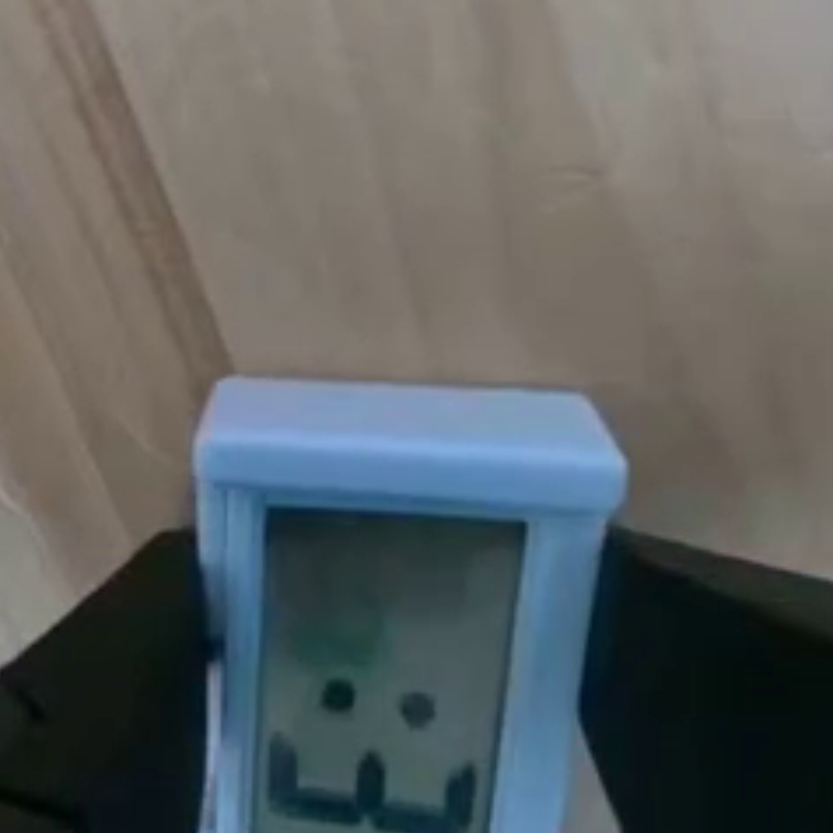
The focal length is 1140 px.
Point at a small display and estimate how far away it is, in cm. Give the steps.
Location: (393, 586)
Opposite edges: (260, 725), (498, 740)
Size in the image = √((498 − 260)² + (740 − 725)²) = 238 px
True size ≈ 2.1 cm
Depth = focal length × true size / size in the image = 1140 × 2.1 / 238 = 10.1 cm
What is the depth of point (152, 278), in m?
0.10
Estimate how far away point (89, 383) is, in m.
0.11
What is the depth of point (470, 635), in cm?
9.6
